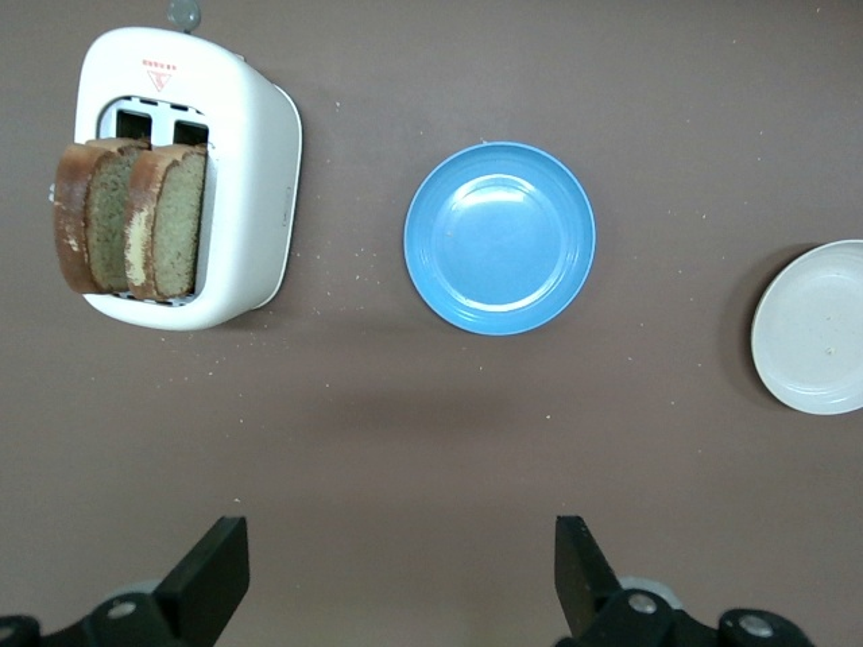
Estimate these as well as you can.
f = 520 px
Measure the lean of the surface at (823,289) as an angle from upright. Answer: 89 deg
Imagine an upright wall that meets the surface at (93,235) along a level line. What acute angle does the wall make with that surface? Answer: 1 deg
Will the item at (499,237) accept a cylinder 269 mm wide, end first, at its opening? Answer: nope
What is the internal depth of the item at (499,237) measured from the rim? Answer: 18 mm
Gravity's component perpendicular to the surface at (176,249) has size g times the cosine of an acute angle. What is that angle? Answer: 87 deg
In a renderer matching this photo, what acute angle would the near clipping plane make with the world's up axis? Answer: 78 deg
